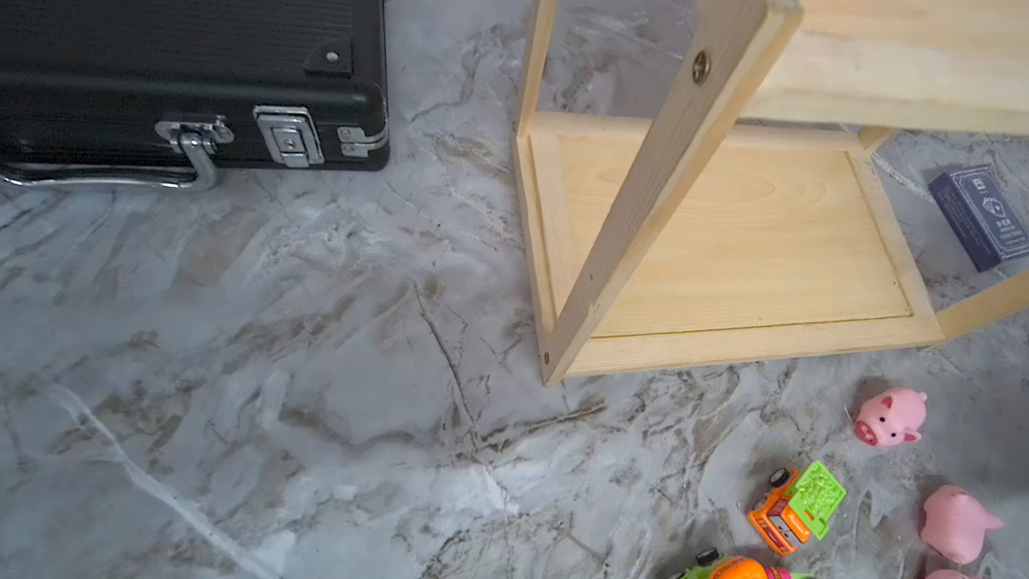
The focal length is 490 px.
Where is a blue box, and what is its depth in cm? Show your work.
Pixel: (993, 233)
Endpoints: (956, 234), (1008, 201)
Size in pixels = √((1008 - 956)² + (234 - 201)²) = 62 px
Physical size ≈ 5.6 cm
Depth = focal length × physical size / size in pixels = 490 × 5.6 / 62 = 44.3 cm
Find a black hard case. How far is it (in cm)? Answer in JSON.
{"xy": [96, 11], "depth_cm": 24.8}
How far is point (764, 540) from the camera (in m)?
0.291
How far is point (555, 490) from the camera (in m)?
0.276
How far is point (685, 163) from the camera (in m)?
0.127
